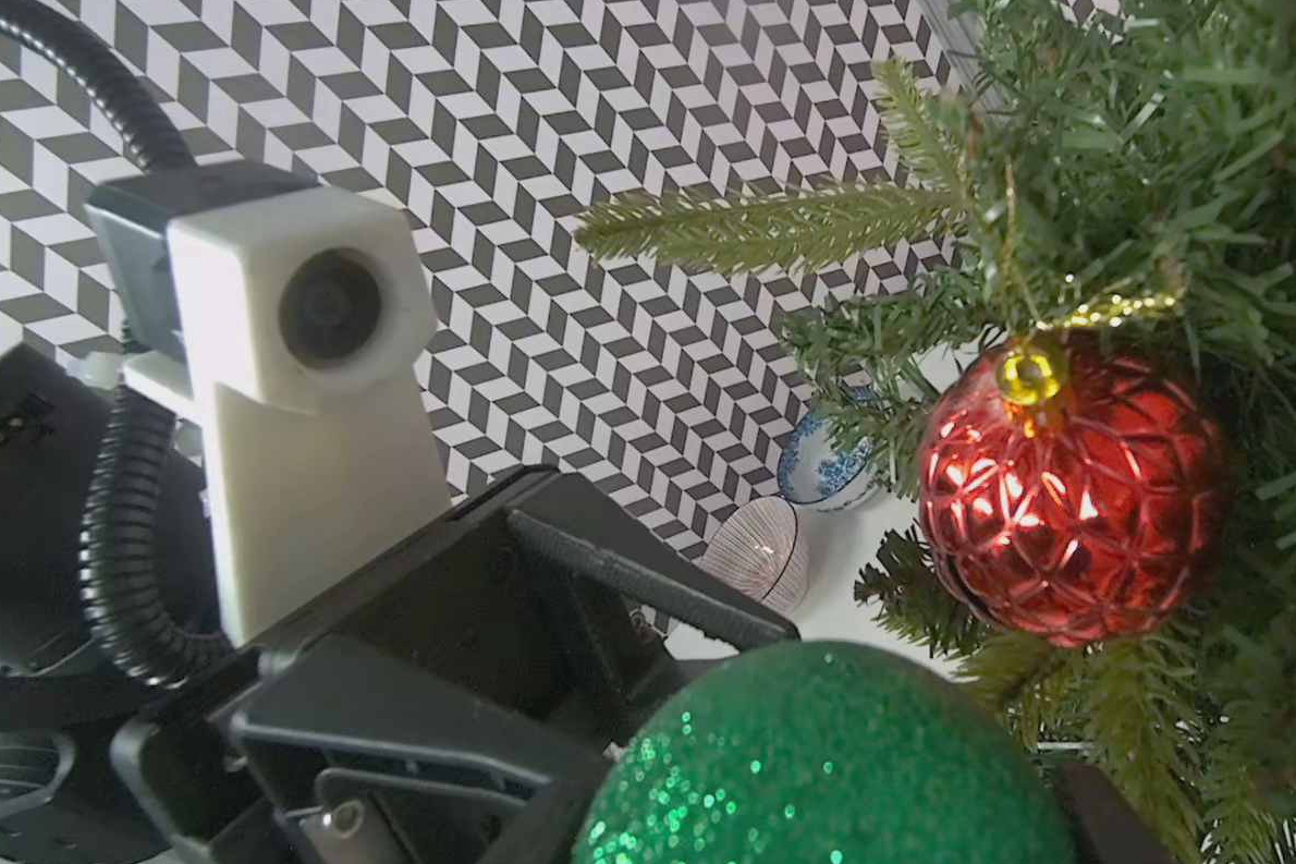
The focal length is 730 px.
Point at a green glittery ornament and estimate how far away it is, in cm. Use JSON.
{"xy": [822, 858], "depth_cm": 6.8}
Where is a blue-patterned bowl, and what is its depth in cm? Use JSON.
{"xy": [822, 482], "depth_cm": 68.8}
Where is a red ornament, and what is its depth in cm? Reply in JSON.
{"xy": [1068, 449], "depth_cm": 12.0}
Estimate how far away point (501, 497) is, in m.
0.176
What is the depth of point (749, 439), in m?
0.790
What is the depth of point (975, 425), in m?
0.132
